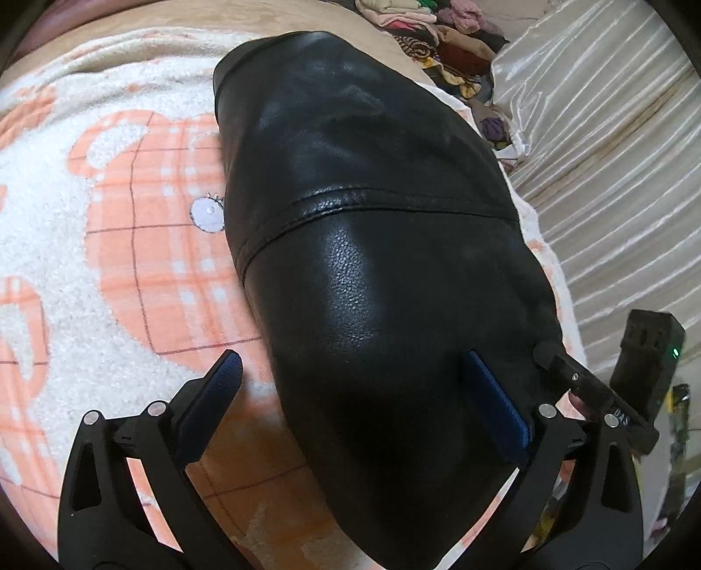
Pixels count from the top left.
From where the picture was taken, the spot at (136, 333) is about 0.11m away.
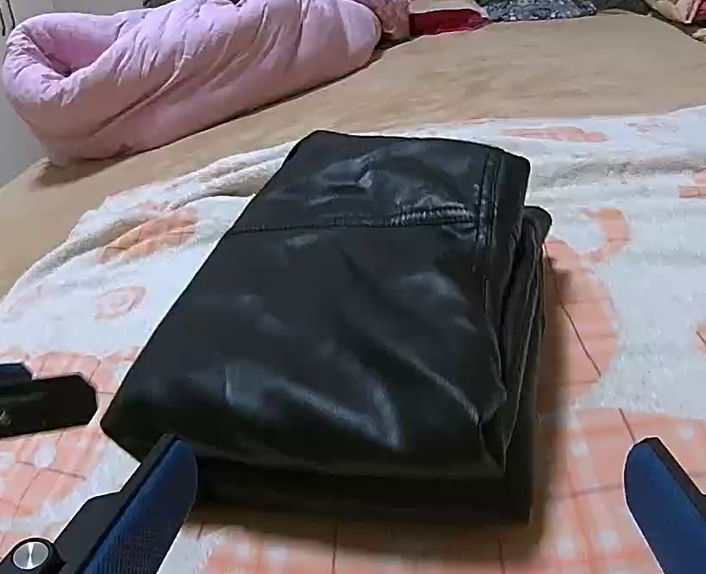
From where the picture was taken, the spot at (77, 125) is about 1.03m away.
